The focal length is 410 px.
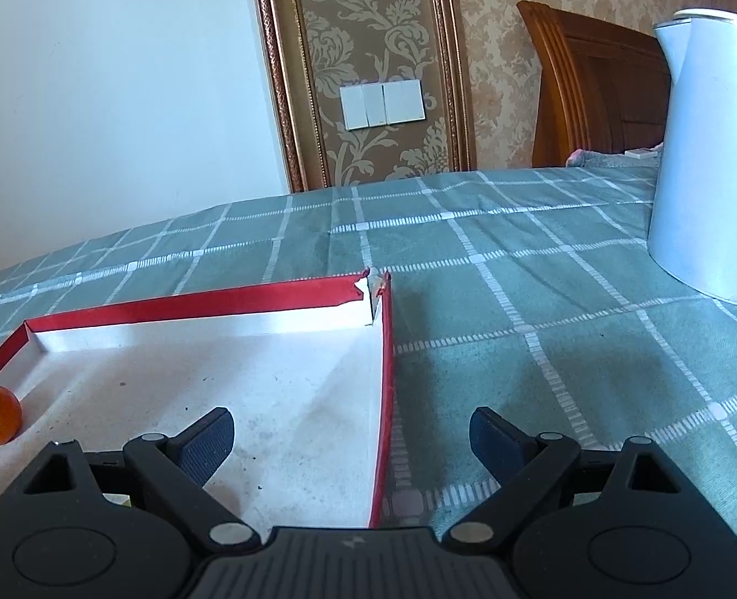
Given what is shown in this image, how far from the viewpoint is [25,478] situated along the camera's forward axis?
0.06 meters

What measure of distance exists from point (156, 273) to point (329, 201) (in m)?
0.23

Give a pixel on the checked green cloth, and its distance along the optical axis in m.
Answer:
(548, 333), 0.236 m

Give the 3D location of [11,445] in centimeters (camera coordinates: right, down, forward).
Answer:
(-24.0, 9.6, 18.4)

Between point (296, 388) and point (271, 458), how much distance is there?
1.87 inches

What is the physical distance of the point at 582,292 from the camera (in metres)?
0.27

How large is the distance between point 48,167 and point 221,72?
16.49 inches

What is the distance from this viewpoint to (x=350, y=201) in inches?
19.58

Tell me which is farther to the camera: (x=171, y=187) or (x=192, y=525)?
(x=171, y=187)

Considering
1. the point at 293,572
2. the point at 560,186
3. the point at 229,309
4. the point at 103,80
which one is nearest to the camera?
the point at 293,572

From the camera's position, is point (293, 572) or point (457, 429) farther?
point (457, 429)

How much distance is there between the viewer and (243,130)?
763 millimetres

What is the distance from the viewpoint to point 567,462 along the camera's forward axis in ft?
0.25

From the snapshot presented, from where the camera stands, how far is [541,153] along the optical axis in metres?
0.93

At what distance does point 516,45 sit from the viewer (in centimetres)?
83.4

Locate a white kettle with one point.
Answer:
(724, 168)

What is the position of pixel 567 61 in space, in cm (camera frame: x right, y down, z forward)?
(48.4, -57.5, 78.2)

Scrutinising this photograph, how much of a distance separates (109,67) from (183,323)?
70.5cm

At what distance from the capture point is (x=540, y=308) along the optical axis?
261 millimetres
